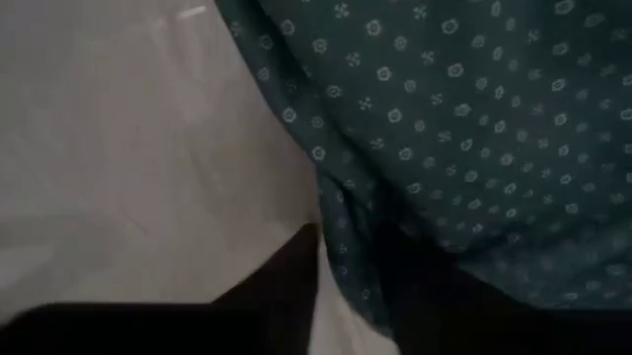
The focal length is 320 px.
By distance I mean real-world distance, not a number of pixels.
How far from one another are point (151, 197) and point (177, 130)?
27 millimetres

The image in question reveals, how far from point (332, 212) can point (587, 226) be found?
86 millimetres

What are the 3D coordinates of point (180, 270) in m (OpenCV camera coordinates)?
(-0.051, 0.035, 0.120)

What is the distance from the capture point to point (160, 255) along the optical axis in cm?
11.9

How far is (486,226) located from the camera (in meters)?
0.108

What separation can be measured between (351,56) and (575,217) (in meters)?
0.092

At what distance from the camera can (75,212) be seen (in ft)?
0.382

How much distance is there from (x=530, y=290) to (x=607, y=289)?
26mm

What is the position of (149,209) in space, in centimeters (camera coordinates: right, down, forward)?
(-5.9, 1.1, 11.3)

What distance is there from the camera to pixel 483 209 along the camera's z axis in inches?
4.15

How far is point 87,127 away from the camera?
10.5cm

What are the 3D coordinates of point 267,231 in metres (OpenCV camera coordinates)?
(-0.017, 0.019, 0.112)

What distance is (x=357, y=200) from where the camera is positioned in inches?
4.21

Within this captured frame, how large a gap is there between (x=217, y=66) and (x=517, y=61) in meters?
0.088

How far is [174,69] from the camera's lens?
0.097m

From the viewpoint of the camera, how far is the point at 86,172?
111mm

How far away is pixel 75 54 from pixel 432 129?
0.111 m

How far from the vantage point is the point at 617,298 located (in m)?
0.110
